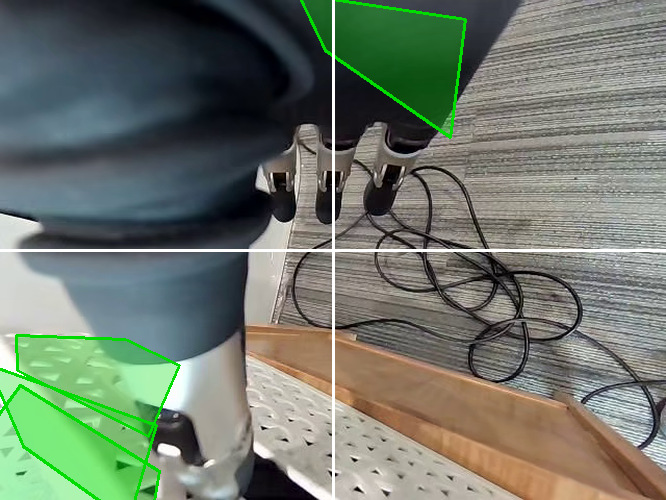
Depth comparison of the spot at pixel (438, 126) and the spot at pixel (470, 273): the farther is the spot at pixel (470, 273).
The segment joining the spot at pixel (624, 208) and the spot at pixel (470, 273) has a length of 210 millimetres.
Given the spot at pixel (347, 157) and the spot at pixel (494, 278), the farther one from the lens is the spot at pixel (494, 278).
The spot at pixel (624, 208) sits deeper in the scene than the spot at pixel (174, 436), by 352 millimetres.
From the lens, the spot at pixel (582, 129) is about 461 millimetres away.
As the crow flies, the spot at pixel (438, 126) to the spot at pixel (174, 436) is 105 millimetres.
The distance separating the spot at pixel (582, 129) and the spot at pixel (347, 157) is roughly 499 millimetres.
